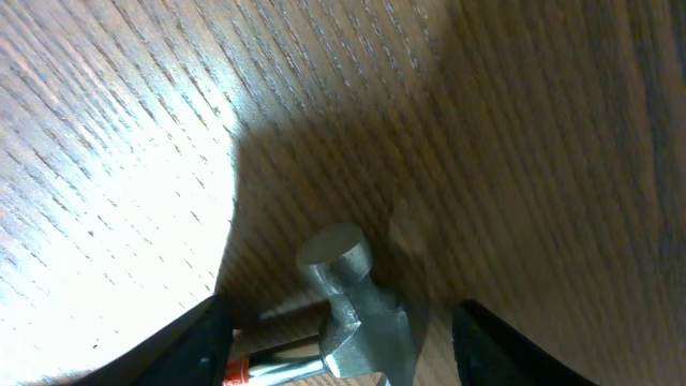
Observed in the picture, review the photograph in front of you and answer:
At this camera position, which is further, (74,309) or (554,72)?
(74,309)

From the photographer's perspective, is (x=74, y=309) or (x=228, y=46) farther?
(x=74, y=309)

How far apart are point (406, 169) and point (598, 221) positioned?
0.168 feet

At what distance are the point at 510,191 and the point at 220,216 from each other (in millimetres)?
70

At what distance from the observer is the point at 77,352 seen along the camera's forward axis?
10.1 cm

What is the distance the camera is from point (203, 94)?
7.4cm

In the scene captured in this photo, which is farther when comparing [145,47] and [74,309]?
[74,309]

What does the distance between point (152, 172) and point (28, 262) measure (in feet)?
0.147

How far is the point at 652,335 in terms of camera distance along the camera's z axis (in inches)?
3.98

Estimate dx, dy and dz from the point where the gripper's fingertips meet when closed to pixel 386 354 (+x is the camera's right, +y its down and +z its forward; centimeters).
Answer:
(1.1, 0.6, -0.9)

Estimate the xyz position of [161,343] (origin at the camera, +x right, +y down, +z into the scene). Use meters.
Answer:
(-0.035, 0.029, 0.066)

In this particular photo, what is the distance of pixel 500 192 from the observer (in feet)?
0.273

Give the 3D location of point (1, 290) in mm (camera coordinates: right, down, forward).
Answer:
(-93, 26, 93)

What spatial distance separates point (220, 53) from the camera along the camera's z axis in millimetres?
71

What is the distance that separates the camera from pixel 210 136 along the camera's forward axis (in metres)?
0.077

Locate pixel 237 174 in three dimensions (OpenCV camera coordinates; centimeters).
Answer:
(-2.5, -0.4, 8.1)

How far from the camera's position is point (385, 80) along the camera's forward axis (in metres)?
0.073

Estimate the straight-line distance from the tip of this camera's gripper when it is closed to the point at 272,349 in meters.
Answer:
0.022

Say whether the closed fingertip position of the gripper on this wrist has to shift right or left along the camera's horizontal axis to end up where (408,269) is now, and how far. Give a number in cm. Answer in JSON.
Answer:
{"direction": "right", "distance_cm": 1.7}

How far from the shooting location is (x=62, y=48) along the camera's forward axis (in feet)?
0.230

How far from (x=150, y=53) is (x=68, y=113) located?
2.4 centimetres

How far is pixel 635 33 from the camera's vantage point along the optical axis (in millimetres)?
70

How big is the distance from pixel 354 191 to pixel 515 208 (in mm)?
40

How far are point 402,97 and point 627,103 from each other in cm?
5.0
